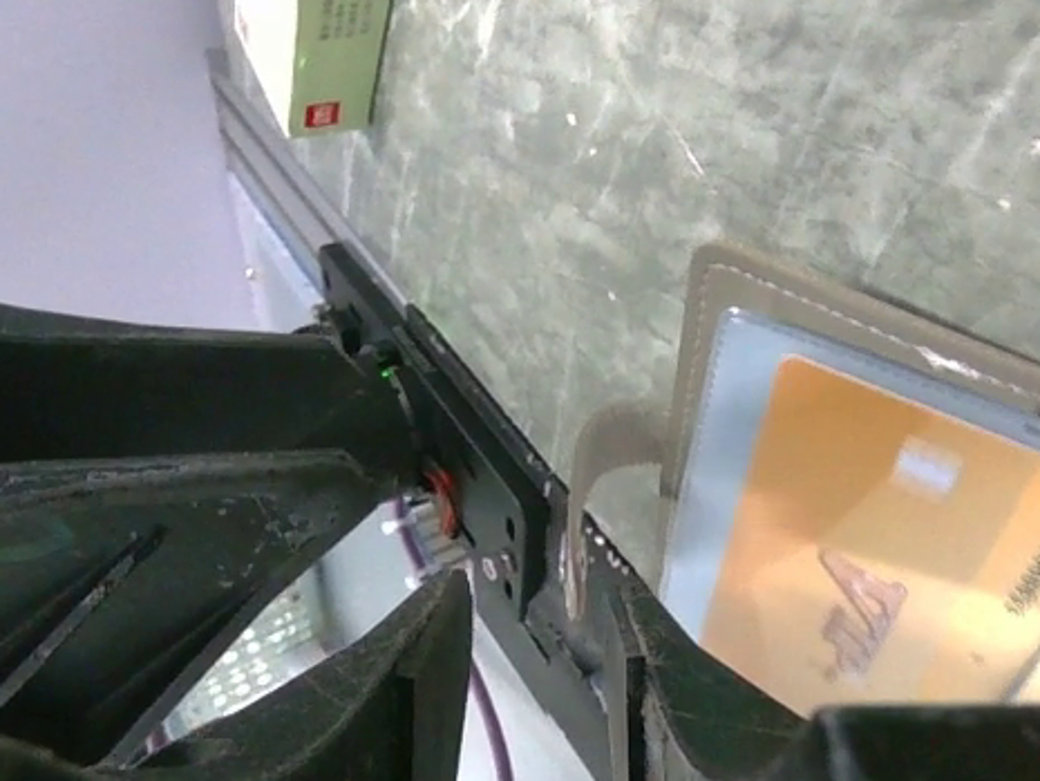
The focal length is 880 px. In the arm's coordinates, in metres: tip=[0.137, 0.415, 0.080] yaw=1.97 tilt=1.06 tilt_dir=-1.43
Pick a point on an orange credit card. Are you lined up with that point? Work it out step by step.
Orange credit card: pixel (915, 549)
Spot straight below the gripper: (794, 484)
Gap right in the image ≈ 0.027 m
Gap up in the image ≈ 0.002 m
Image right, in the arm's axes = (cos(yaw), sin(yaw)) = (cos(1.97), sin(1.97)) = (-0.389, 0.921)
Image up, in the arm's axes = (-sin(yaw), cos(yaw)) = (-0.921, -0.389)
Move = gap right × image right + gap up × image up = 0.027 × (-0.389, 0.921) + 0.002 × (-0.921, -0.389) = (-0.012, 0.024) m
New position = tip + move = (0.137, 0.415) + (-0.012, 0.024) = (0.125, 0.439) m
Length of the move = √((-0.012)² + 0.024²) = 0.027 m
Lined up (within 0.02 m)? 0.027 ≥ 0.02, so no
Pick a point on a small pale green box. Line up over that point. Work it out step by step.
Small pale green box: pixel (314, 7)
Spot straight below the gripper: (794, 484)
Gap right in the image ≈ -0.209 m
Gap up in the image ≈ 0.056 m
Image right, in the arm's axes = (cos(yaw), sin(yaw)) = (cos(1.97), sin(1.97)) = (-0.389, 0.921)
Image up, in the arm's axes = (-sin(yaw), cos(yaw)) = (-0.921, -0.389)
Move = gap right × image right + gap up × image up = -0.209 × (-0.389, 0.921) + 0.056 × (-0.921, -0.389) = (0.030, -0.214) m
New position = tip + move = (0.137, 0.415) + (0.030, -0.214) = (0.167, 0.201) m
Length of the move = √(0.030² + (-0.214)²) = 0.216 m
Lined up to begin with (within 0.02 m)? 0.216 ≥ 0.02, so no
